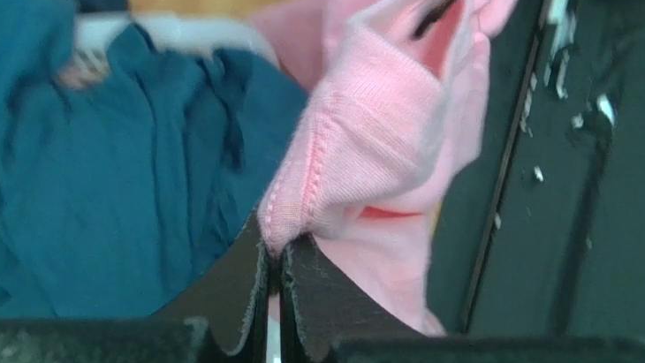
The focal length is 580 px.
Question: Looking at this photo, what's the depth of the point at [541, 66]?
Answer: 42.9 centimeters

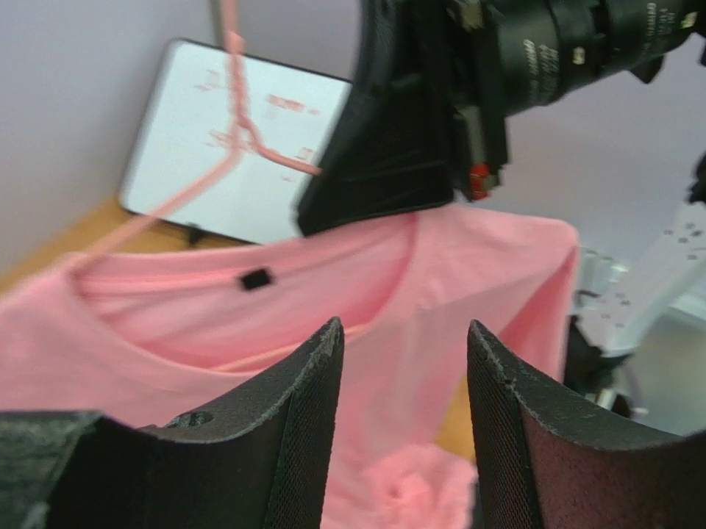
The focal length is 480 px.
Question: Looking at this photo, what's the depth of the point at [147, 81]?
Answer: 82.7 centimeters

